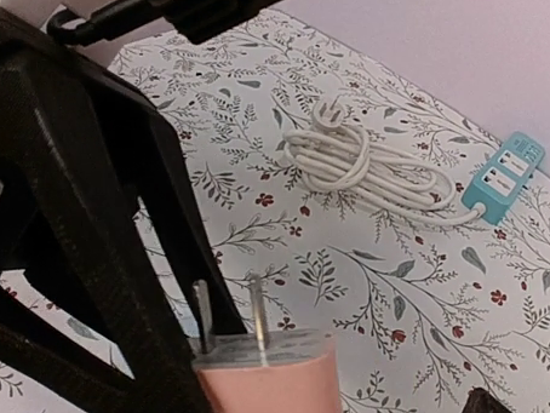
<question>Is pixel [55, 396] nearer to the camera than pixel [18, 184], or the other way round?</question>
<answer>Pixel [18, 184].</answer>
<question>How far apart are pixel [397, 171] and pixel [338, 19] in real space, point to point? A rough figure will do.</question>
<answer>0.33 metres.</answer>
<question>For this image, determine the depth of pixel [55, 400]. A rough figure will do.</question>
<answer>0.24 metres.</answer>
<question>Quick one: depth of pixel [21, 15]? A rough figure will do.</question>
<answer>0.08 metres.</answer>
<question>Which is at a greater distance from the camera, pixel [338, 19] or pixel [397, 171]?</question>
<answer>Pixel [338, 19].</answer>
<question>How far from the camera would you say pixel [204, 114] is? A rough figure will do.</question>
<answer>0.48 metres.</answer>
<question>Roughly how far is pixel [55, 400] from pixel [204, 114] in the actual scene? A rough figure will do.</question>
<answer>0.34 metres.</answer>
